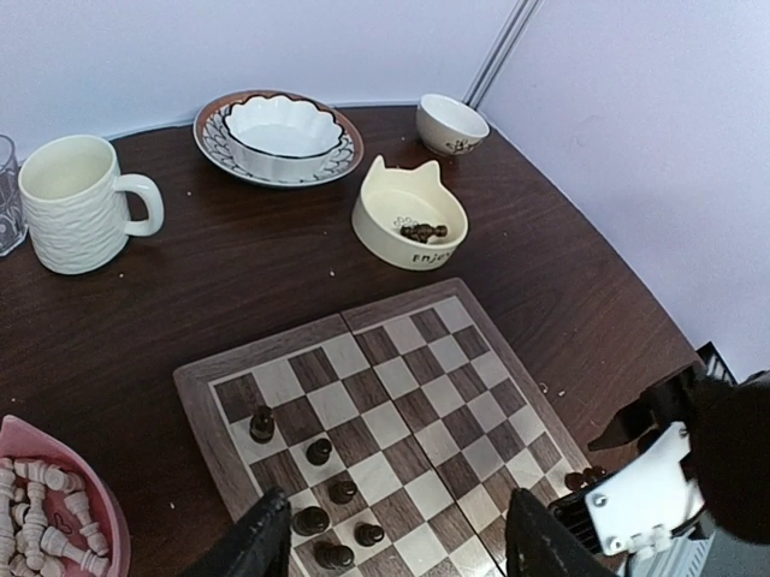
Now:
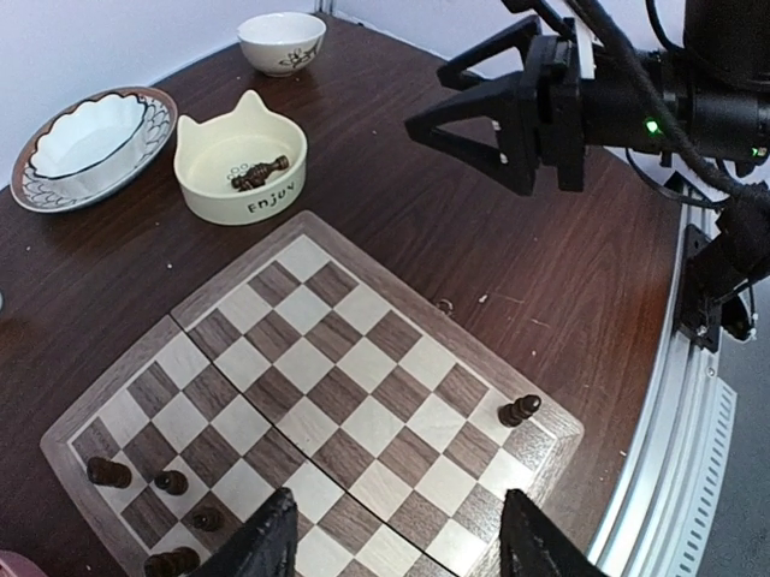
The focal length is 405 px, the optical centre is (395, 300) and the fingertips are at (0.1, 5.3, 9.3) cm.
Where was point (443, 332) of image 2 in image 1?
[540, 406]
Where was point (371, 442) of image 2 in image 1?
[480, 470]
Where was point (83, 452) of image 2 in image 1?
[224, 398]
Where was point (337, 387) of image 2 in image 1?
[464, 421]
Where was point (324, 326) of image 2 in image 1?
[462, 372]
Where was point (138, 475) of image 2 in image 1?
[280, 437]
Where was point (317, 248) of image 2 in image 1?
[464, 311]
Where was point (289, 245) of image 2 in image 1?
[444, 300]
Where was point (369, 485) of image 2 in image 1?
[472, 501]
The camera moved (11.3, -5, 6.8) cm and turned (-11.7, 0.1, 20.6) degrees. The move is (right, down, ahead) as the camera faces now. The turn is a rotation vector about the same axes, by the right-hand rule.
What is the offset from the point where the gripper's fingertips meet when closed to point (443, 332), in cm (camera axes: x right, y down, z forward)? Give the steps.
Match in image 1: (540, 406)
Lens distortion: too large to triangulate
Estimated depth ≈ 29.4 cm
Right of the camera = (x − centre x) × depth / focal length = (443 − 395) × 29.4 / 405 = 3.5 cm
Down from the camera = (y − centre y) × depth / focal length = (332 − 300) × 29.4 / 405 = 2.3 cm
Offset = (right, down, depth) − fingertips = (3.5, 2.3, 29.4) − (0.1, 5.3, 9.3) = (3.4, -3.0, 20.1) cm
Between the fingers? no
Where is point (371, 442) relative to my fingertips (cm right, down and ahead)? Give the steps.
Match in image 1: (480, 470)
Lens distortion: too large to triangulate
Estimated depth ≈ 24.5 cm
Right of the camera ≈ -1.6 cm
Down from the camera ≈ 9.0 cm
Offset = (right, down, depth) − fingertips = (-1.6, 9.0, 24.5) − (0.1, 5.3, 9.3) = (-1.7, 3.7, 15.2) cm
Between the fingers? no
